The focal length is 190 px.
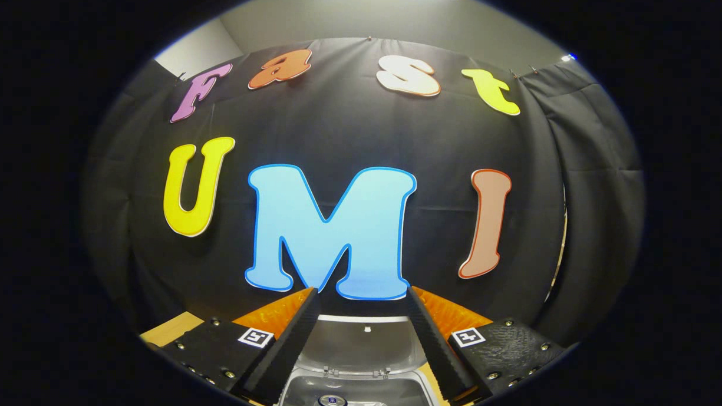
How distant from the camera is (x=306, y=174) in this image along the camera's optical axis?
35.1 cm

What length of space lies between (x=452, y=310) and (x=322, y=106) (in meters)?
0.463

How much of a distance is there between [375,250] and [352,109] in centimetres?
34.2

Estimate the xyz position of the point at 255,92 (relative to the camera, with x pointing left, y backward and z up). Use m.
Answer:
(0.304, -0.388, 0.364)

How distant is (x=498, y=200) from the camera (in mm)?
361

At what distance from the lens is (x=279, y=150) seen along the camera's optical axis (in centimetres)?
36.1

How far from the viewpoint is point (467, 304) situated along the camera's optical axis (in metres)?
0.361

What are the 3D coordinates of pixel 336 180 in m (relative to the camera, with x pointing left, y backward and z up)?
(0.046, -0.350, 0.048)

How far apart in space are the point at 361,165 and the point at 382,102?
191 mm

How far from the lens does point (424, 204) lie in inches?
13.82

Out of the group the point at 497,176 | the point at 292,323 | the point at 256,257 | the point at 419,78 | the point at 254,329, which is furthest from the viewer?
the point at 419,78

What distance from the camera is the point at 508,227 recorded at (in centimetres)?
37.0

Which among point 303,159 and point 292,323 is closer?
point 292,323

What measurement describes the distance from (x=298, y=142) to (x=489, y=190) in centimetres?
43.9

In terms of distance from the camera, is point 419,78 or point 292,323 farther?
point 419,78

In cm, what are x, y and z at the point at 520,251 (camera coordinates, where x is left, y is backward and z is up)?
(-44.9, -37.1, -14.8)

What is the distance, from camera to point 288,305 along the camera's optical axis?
0.109m

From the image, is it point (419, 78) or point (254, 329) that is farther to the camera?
point (419, 78)

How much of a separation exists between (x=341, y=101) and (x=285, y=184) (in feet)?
0.830

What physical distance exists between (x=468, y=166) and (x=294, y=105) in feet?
1.426

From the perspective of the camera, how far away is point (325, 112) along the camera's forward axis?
37.5 cm

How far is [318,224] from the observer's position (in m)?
0.329

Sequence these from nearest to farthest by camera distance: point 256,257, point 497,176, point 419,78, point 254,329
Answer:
point 254,329, point 256,257, point 497,176, point 419,78
